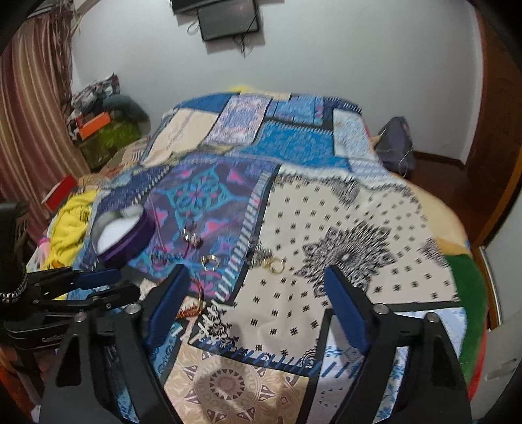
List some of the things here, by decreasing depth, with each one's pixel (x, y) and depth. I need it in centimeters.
1. dark backpack: [394, 148], 104.6 cm
2. patchwork bedspread: [256, 194], 27.4 cm
3. silver earring: [194, 239], 24.9 cm
4. silver jewelry: [259, 254], 23.5 cm
5. gold ring: [205, 260], 23.1 cm
6. gold ring: [267, 262], 22.6 cm

